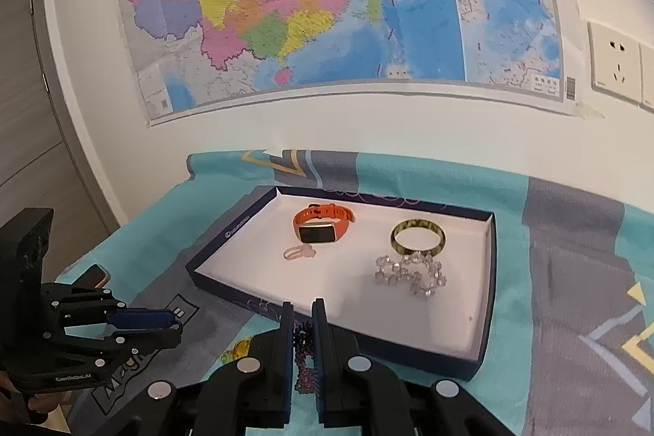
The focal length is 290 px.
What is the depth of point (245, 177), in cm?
55.8
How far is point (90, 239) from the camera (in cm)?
120.7
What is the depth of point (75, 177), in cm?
107.0
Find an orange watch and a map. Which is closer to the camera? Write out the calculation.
Orange watch: pixel (310, 227), depth ≈ 32.0 cm
Map: pixel (232, 9), depth ≈ 36.0 cm
Compare the depths: 32.0 < 36.0
Closer to the camera: orange watch
